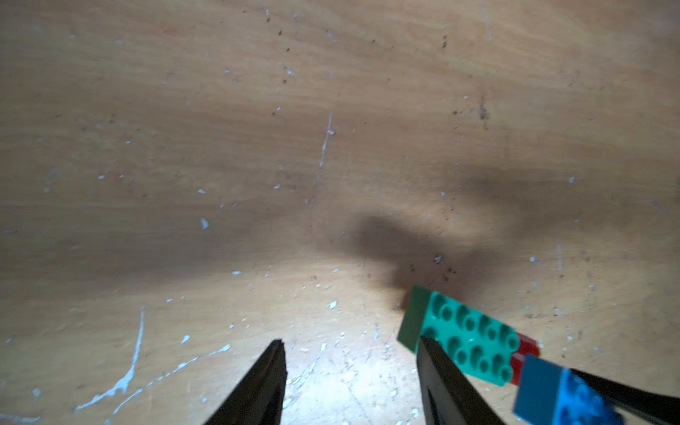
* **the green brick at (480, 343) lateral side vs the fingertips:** right
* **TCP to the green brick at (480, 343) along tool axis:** 27 mm
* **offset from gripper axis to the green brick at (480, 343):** right: 75 mm and down: 33 mm
